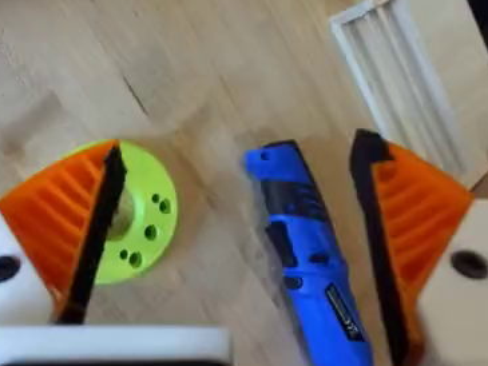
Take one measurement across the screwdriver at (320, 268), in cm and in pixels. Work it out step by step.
Actual size: about 4.4 cm
Edge pixels: (283, 280), (345, 261)
Size in pixels = sqrt((345 - 283)^2 + (280 - 261)^2) = 65 px
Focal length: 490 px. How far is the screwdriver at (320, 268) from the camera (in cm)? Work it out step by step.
Depth = focal length * actual size / size in pixels = 490 * 4.4 / 65 = 33.2 cm
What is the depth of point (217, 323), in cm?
33.8
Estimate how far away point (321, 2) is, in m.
0.429
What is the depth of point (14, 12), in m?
0.304
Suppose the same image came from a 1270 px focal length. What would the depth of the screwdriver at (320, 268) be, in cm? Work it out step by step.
Depth = focal length * actual size / size in pixels = 1270 * 4.4 / 65 = 86.0 cm
